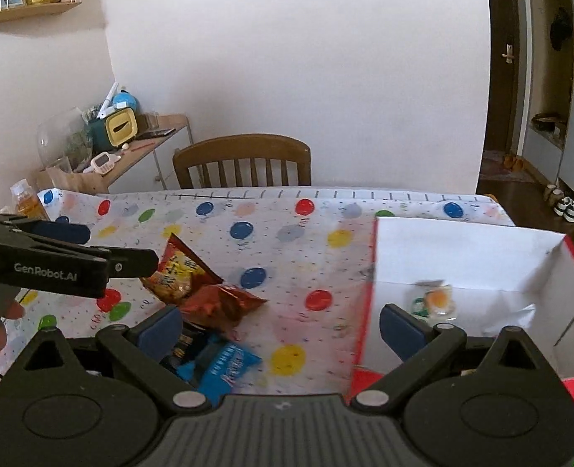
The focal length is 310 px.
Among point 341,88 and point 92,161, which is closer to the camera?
point 92,161

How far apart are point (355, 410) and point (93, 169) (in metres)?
0.994

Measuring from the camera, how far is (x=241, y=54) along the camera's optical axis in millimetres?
1074

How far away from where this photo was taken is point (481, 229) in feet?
1.087

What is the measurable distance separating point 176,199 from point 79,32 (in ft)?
3.252

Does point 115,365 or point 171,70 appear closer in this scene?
point 115,365

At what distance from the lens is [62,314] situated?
1.328ft

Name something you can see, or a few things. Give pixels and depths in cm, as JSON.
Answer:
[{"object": "blue packet", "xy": [226, 367], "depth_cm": 30.0}]

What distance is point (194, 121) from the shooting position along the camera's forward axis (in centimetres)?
126.6

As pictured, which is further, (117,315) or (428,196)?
(428,196)

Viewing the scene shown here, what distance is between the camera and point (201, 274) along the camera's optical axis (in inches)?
16.22

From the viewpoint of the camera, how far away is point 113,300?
424 mm

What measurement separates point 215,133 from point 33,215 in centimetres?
91.8

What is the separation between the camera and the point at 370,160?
1256 millimetres

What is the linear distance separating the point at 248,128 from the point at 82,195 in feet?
2.504

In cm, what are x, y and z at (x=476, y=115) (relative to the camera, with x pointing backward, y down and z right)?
(-104.5, -48.1, 78.3)

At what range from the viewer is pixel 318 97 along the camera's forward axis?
1.139 metres

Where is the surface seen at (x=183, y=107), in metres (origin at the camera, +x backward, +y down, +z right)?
(-1.234, -0.550, -0.450)
